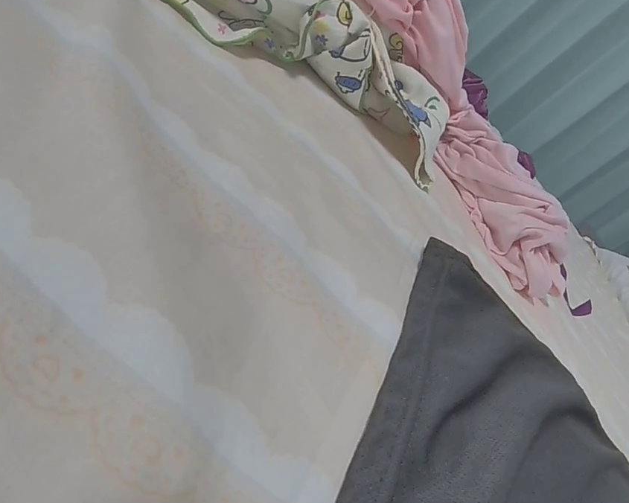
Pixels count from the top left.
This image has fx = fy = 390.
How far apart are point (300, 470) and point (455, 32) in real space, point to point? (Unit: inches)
13.7 inches.
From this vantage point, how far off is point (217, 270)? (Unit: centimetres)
12.1 centimetres.
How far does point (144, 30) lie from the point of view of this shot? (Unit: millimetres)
187 millimetres.
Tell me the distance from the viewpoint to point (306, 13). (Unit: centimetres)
23.7 centimetres.
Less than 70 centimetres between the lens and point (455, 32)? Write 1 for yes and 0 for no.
1
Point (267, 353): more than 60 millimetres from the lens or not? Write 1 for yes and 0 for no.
1
